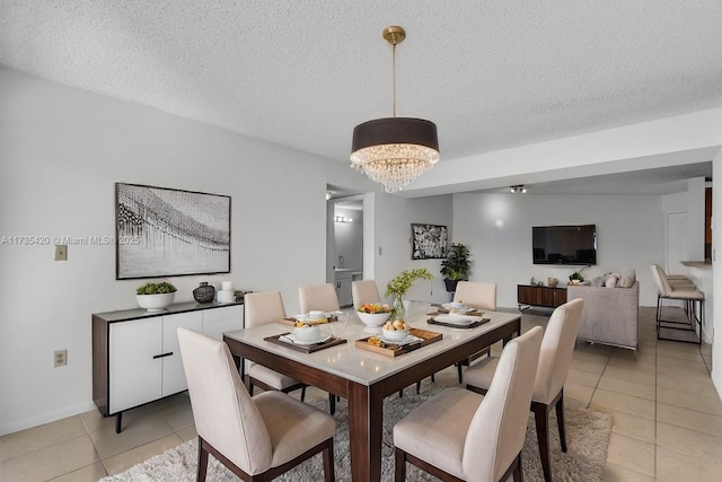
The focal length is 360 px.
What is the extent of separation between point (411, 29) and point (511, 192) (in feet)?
19.5

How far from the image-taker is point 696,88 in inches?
104

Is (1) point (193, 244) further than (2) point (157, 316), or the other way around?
(1) point (193, 244)

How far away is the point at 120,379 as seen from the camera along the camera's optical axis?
2.49 metres

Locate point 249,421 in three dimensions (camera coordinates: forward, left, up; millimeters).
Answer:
(1388, 429, -697)

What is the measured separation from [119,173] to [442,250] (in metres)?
5.79

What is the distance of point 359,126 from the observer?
7.16ft

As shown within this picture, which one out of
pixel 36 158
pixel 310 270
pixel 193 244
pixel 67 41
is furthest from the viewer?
pixel 310 270

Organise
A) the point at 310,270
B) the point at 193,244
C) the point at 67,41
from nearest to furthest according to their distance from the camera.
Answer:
the point at 67,41
the point at 193,244
the point at 310,270

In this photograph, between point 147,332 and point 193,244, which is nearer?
point 147,332

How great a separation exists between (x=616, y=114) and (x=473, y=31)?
2026 millimetres

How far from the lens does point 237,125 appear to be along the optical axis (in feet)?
11.5

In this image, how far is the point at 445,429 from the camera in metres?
1.55

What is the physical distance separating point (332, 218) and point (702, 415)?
4.88m

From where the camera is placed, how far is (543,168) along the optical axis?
399 centimetres

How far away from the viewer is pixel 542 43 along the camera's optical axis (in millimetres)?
2086

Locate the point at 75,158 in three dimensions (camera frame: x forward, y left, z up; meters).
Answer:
(2.68, 2.13, 0.61)

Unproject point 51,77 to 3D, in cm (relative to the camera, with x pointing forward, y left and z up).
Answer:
(253, 218, 115)

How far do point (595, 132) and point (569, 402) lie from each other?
8.53ft

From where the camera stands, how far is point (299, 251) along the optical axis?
435 cm

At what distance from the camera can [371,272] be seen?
215 inches

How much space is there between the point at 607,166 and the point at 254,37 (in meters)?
3.59

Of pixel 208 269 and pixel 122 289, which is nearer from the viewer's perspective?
pixel 122 289
